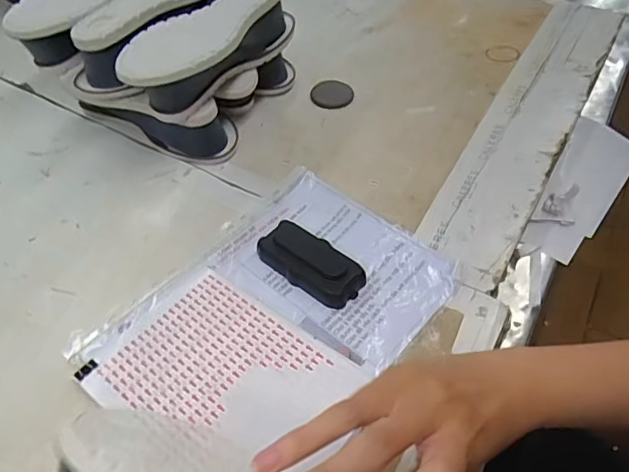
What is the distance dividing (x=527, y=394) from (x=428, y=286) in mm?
178

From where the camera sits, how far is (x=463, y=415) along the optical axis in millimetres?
265

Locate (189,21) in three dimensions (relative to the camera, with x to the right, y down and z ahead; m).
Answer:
(-0.137, -0.235, 0.566)

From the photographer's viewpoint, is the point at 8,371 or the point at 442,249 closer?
the point at 8,371

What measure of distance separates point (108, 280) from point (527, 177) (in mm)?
461

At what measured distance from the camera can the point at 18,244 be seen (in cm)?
53.4

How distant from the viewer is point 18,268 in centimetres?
51.4

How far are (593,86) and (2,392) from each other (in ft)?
2.600

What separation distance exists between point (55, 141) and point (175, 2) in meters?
0.228

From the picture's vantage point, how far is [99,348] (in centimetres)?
44.9

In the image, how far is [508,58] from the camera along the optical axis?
0.745 m

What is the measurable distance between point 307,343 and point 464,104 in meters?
0.412

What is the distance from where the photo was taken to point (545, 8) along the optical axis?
81.8 cm

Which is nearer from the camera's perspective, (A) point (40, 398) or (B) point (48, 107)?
(A) point (40, 398)

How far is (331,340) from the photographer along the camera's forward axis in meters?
0.452

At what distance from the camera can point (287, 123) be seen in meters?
0.665

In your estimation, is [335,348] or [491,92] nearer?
[335,348]

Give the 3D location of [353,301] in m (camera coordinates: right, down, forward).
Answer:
(0.037, 0.061, 0.477)

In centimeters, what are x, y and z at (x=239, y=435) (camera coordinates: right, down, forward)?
(-5.7, 15.2, 39.3)

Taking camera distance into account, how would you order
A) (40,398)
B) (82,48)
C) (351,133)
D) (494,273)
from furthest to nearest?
(351,133), (82,48), (494,273), (40,398)

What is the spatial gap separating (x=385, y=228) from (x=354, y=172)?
0.092 meters

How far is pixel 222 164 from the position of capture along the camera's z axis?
608 mm

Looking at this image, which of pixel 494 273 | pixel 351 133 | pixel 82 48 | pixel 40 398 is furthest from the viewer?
pixel 351 133
